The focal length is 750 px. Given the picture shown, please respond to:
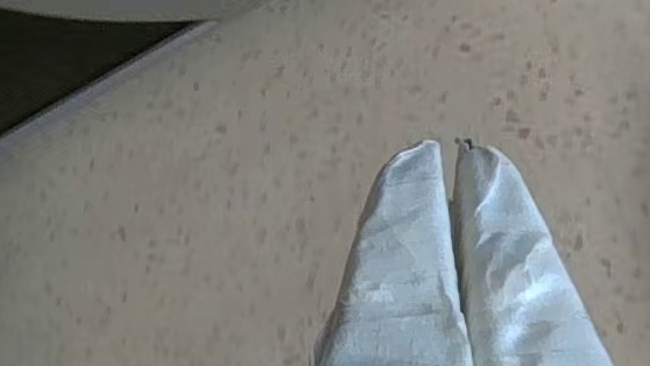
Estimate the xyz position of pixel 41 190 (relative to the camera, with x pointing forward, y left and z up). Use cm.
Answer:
(29.5, 10.8, -0.3)

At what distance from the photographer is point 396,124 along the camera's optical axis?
23.0 centimetres

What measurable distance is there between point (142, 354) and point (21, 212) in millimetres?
81

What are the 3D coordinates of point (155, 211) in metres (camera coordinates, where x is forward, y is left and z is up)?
(0.269, 0.059, -0.010)

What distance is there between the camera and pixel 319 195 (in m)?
0.240

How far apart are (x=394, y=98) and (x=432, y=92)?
0.013 m

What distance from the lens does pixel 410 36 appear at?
0.761ft

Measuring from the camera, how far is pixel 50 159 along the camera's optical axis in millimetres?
295

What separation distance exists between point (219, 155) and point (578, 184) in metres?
0.120

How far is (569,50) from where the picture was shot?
0.209 m

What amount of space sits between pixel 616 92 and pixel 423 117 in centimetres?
5.6

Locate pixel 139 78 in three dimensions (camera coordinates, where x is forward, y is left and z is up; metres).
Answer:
(0.279, 0.067, 0.038)

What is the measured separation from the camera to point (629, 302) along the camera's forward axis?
0.631 feet

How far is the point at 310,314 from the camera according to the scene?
23.5 centimetres

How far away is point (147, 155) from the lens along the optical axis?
0.274 metres

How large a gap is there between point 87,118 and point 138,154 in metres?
0.029

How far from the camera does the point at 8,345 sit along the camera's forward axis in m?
0.294
